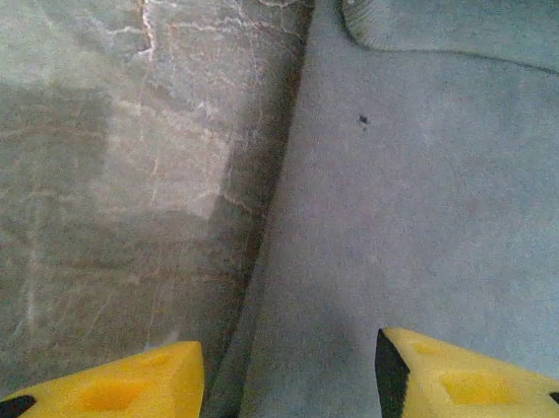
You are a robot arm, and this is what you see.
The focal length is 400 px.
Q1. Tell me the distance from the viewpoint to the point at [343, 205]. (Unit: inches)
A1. 4.4 inches

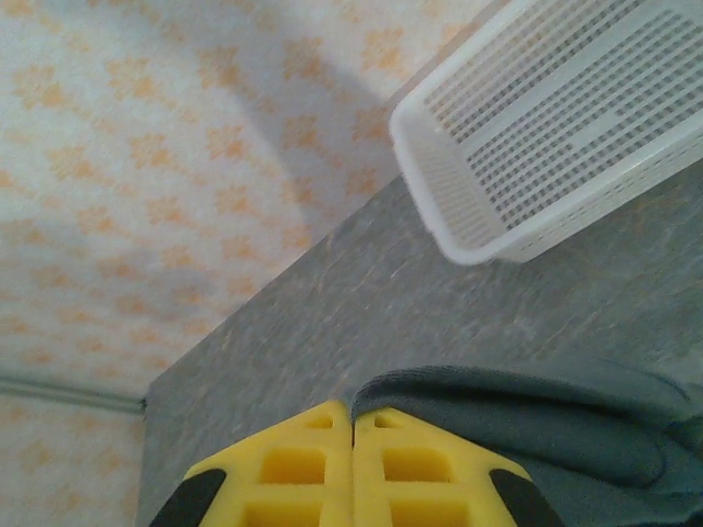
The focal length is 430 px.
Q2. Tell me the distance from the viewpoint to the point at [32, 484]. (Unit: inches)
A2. 28.9 inches

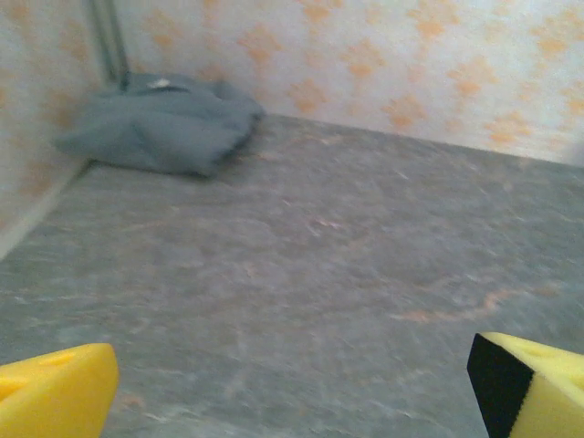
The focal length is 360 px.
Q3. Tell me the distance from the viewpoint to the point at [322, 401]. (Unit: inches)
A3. 10.2 inches

